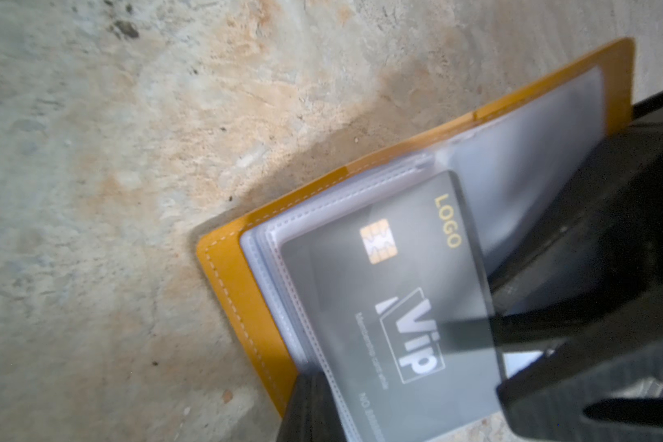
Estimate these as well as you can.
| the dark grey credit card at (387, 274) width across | 2.1 inches |
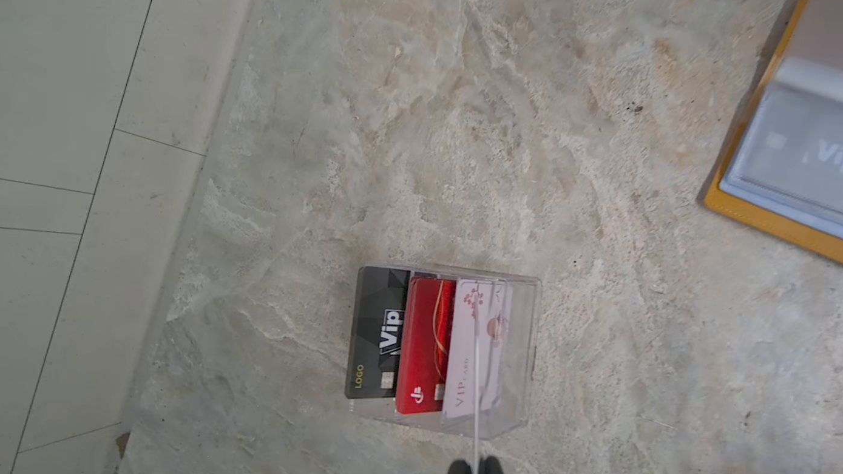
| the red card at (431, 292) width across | 1.3 inches |
